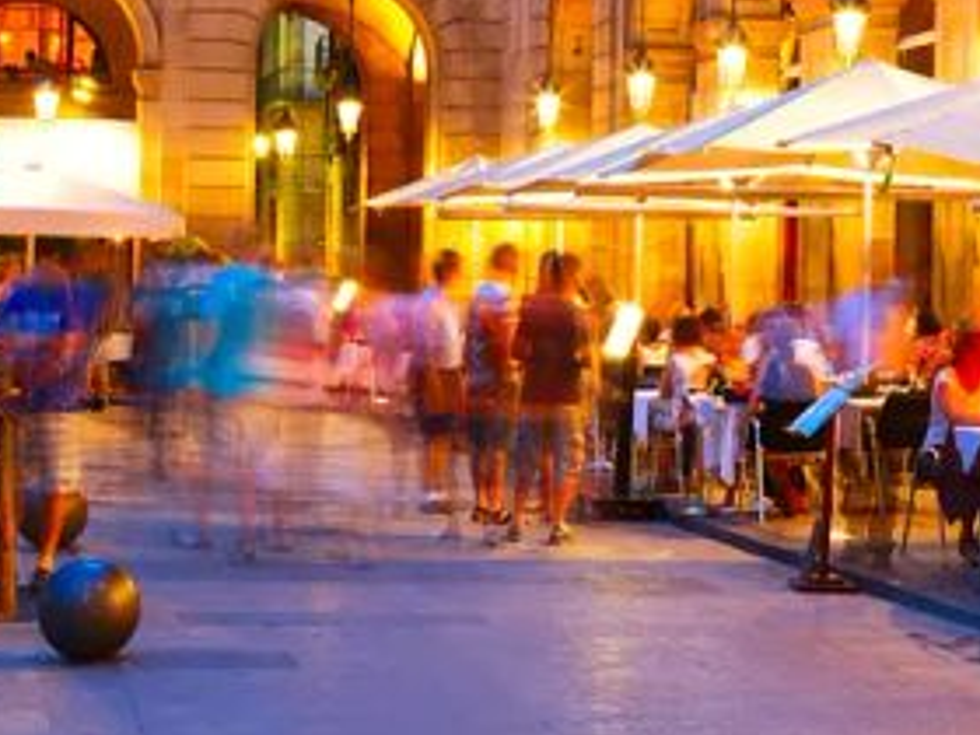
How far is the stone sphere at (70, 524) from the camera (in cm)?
1336.7
